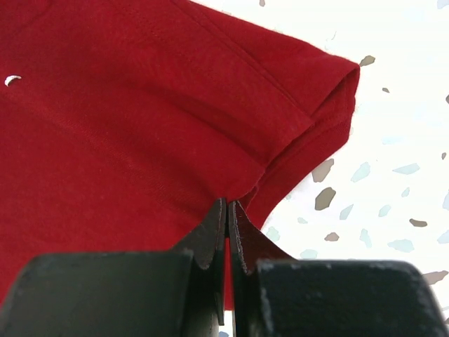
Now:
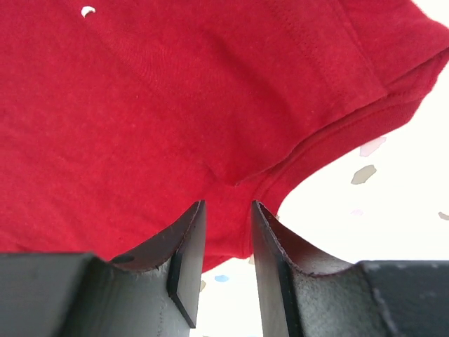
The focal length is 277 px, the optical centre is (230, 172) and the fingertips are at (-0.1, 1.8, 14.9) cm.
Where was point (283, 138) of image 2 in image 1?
[239, 176]
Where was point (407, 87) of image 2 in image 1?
[330, 112]
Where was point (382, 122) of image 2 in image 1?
[322, 147]
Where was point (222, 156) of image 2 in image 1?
[188, 207]
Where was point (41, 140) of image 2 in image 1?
[21, 228]
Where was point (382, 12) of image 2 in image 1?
[287, 58]
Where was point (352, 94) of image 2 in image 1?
[285, 128]
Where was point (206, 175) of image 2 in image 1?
[176, 231]
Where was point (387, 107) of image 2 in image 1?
[321, 132]
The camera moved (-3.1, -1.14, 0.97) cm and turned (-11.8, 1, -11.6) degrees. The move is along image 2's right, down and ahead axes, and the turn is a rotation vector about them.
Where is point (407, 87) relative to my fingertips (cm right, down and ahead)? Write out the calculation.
In image 1: (330, 112)
Lens distortion: small
With the camera's turn undone = (330, 112) rotated by (11.8, -1, 11.6) degrees = (347, 72)
Shift in x = 347 − 407 = -60 px
Pixels from centre = 347 − 230 = 117 px
Depth = (focal length × move right − pixels from centre × move ahead) ÷ shift = (277 × (-3.1) − 117 × 0.97) ÷ (-60) = (-858.7 − 113.49) ÷ (-60) = -972.19 ÷ (-60) = 16.2 cm
Right of the camera ≈ 10.5 cm
Down from the camera ≈ -5.1 cm
Offset = (right, down, depth) − fingertips = (10.5, -5.1, 16.2) − (-0.1, 1.8, 14.9) = (10.6, -6.9, 1.3) cm
Would the fingertips close on that exact spot? no
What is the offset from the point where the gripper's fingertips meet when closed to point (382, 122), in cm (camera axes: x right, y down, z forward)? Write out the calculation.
In image 1: (322, 147)
Lens distortion: small
With the camera's turn undone = (322, 147) rotated by (11.8, -1, 11.6) degrees = (329, 108)
Shift in x = 329 − 382 = -53 px
Pixels from centre = 329 − 230 = 99 px
Depth = (focal length × move right − pixels from centre × move ahead) ÷ shift = (277 × (-3.1) − 99 × 0.97) ÷ (-53) = (-858.7 − 96.03) ÷ (-53) = -954.73 ÷ (-53) = 18.0 cm
Right of the camera = (x − centre x) × depth ÷ focal length = (382 − 230) × 18.0 ÷ 277 = 9.9 cm
Down from the camera = (y − centre y) × depth ÷ focal length = (122 − 172) × 18.0 ÷ 277 = -3.2 cm
Offset = (right, down, depth) − fingertips = (9.9, -3.2, 18.0) − (-0.1, 1.8, 14.9) = (10.0, -5.0, 3.1) cm
Would the fingertips close on that exact spot? no
